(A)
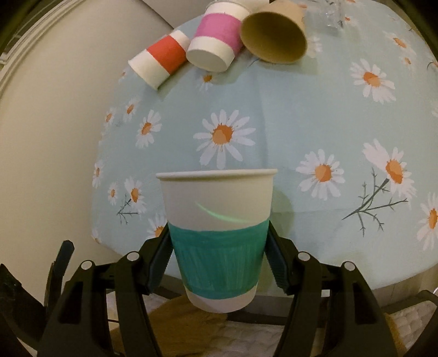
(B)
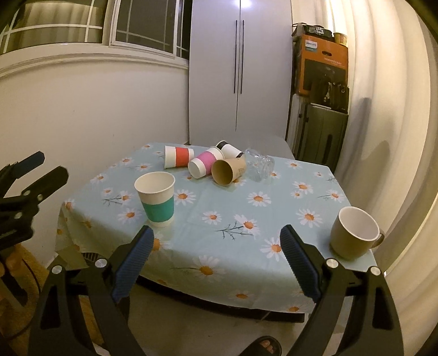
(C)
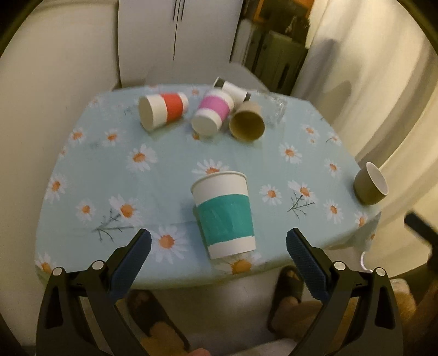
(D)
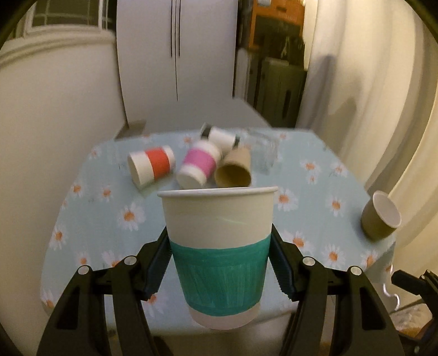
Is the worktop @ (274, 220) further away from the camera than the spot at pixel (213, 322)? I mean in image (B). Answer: nope
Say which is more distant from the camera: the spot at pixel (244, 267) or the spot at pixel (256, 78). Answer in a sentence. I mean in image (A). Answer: Seen from the camera, of the spot at pixel (244, 267) and the spot at pixel (256, 78) the further one is the spot at pixel (256, 78).
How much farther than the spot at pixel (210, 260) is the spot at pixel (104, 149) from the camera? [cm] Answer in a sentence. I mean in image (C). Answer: The camera's distance to the spot at pixel (104, 149) is greater than its distance to the spot at pixel (210, 260) by 6.8 centimeters.
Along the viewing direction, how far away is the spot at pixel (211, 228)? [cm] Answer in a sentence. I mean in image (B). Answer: From where the picture was taken, the spot at pixel (211, 228) is about 32.5 centimeters away.
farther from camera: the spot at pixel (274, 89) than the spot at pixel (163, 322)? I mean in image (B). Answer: yep
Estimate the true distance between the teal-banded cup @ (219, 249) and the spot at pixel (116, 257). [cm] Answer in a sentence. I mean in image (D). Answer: As the crow flies, the teal-banded cup @ (219, 249) to the spot at pixel (116, 257) is 24.6 centimeters.
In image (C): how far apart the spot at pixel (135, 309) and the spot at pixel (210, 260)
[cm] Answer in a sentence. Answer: The real-world distance between the spot at pixel (135, 309) and the spot at pixel (210, 260) is approximately 46.1 centimeters.
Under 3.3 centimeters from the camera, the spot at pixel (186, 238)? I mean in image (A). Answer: nope
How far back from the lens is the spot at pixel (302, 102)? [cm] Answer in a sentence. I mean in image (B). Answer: The spot at pixel (302, 102) has a depth from the camera of 121.3 centimeters.
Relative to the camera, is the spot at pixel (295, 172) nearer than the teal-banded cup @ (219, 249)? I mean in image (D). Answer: nope
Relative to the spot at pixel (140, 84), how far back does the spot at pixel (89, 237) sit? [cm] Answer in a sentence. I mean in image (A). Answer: The difference in camera distance, the spot at pixel (89, 237) minus the spot at pixel (140, 84), is 23.0 centimeters.
